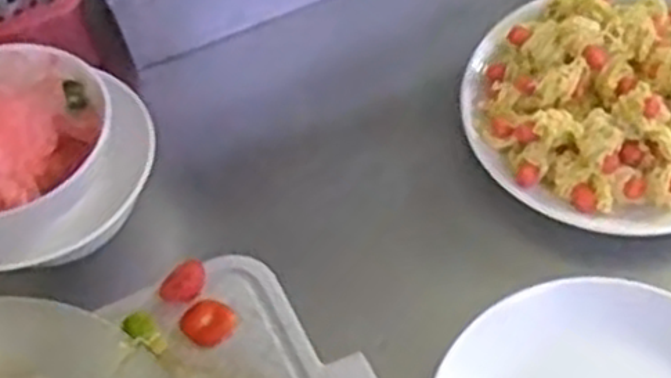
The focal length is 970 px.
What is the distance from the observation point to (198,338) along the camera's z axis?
0.694 m

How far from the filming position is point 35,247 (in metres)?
0.716

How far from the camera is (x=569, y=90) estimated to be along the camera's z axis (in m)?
0.771

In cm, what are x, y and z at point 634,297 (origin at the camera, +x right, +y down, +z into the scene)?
(21.3, 7.7, 67.4)

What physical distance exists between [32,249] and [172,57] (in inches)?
9.73

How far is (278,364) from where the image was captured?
26.35 inches

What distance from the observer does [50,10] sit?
0.829m

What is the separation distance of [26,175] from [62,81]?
0.253ft

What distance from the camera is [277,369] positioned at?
66.8 cm

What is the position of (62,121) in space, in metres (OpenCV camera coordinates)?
(-0.194, -0.047, 0.715)

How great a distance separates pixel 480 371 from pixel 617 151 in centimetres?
20.5

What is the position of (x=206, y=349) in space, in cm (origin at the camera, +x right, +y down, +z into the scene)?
(-9.1, 11.5, 69.3)

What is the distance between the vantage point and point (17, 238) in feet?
2.299

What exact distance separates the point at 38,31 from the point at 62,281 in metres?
0.213

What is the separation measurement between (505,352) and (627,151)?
0.618 feet

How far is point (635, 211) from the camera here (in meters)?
0.734

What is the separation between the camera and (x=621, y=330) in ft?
2.181
